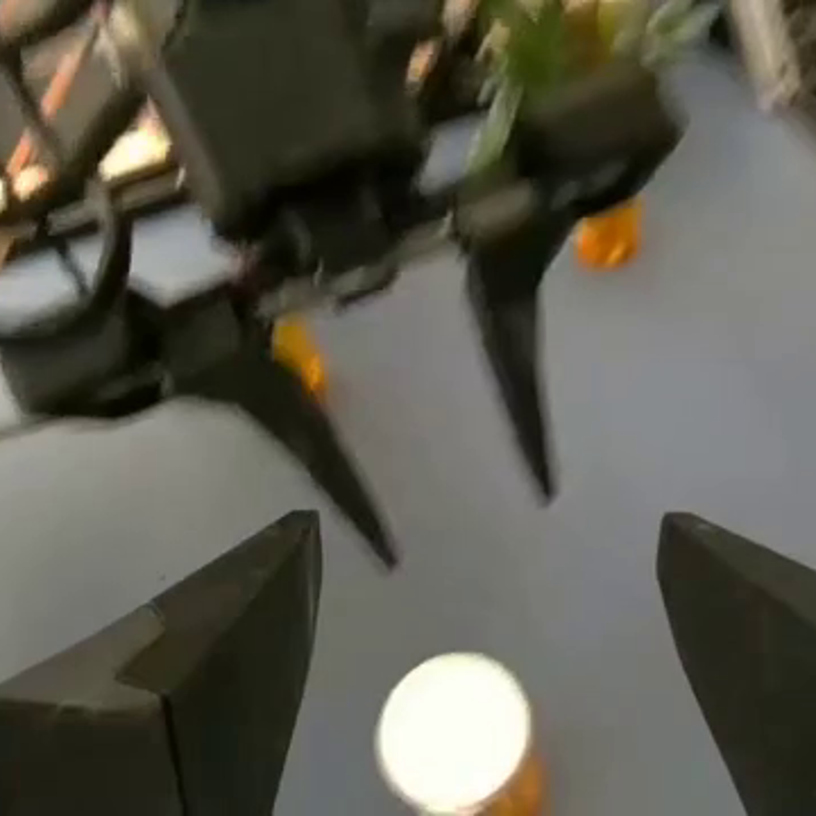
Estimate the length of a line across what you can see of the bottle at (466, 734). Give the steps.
Physical size ≈ 4.8 cm
Endpoints: (375, 734), (533, 734)
Size in pixels = 533 - 375 = 158 px
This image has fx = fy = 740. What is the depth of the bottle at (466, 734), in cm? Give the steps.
Depth = focal length · physical size / size in pixels = 740 · 4.8 / 158 = 22.5 cm
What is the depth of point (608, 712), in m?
0.27
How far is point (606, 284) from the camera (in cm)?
42.2
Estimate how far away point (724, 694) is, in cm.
8.7
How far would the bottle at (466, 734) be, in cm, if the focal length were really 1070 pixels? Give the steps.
Depth = focal length · physical size / size in pixels = 1070 · 4.8 / 158 = 32.5 cm
